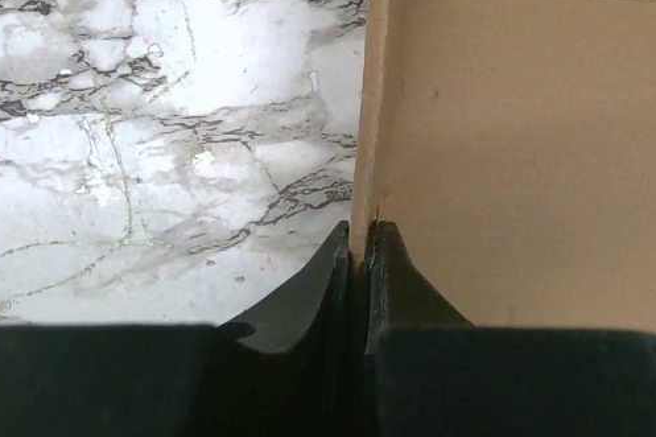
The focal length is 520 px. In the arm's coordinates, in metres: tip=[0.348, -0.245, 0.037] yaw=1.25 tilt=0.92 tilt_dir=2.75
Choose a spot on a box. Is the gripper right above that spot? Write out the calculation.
Box: pixel (586, 16)
Spot straight below the gripper: (361, 228)
Gap right in the picture ≈ 0.077 m
Gap up in the picture ≈ 0.072 m
Picture right, in the arm's axes = (cos(yaw), sin(yaw)) = (cos(1.25), sin(1.25)) = (0.315, 0.949)
Picture up, in the arm's axes = (-sin(yaw), cos(yaw)) = (-0.949, 0.315)
Move = gap right × picture right + gap up × picture up = 0.077 × (0.315, 0.949) + 0.072 × (-0.949, 0.315) = (-0.044, 0.096) m
New position = tip + move = (0.348, -0.245) + (-0.044, 0.096) = (0.304, -0.149) m
Distance to move = √((-0.044)² + 0.096²) = 0.106 m
Lined up (within 0.02 m)? 0.106 ≥ 0.02, so no
